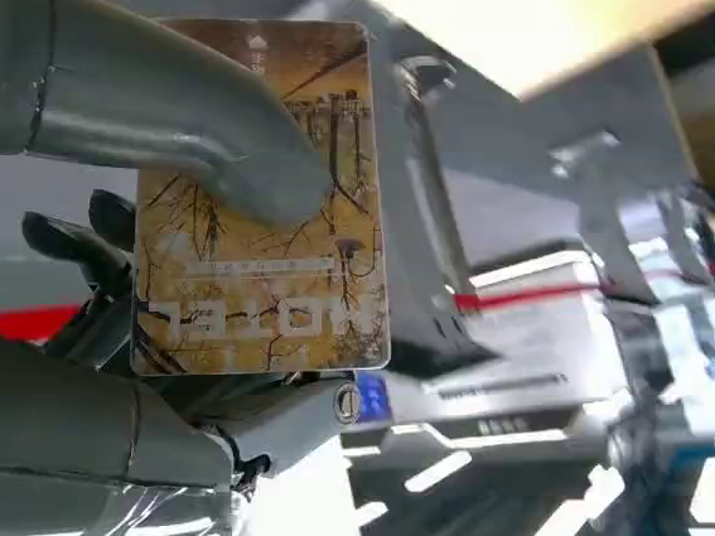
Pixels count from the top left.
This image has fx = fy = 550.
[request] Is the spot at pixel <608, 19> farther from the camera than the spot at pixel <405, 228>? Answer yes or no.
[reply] no
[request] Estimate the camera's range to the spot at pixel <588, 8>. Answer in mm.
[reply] about 403 mm
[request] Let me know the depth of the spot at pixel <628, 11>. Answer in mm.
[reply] about 423 mm
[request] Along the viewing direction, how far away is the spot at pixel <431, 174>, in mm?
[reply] about 1910 mm
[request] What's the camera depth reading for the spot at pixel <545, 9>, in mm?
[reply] about 389 mm
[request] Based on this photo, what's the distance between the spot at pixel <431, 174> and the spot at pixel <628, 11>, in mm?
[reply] about 1493 mm
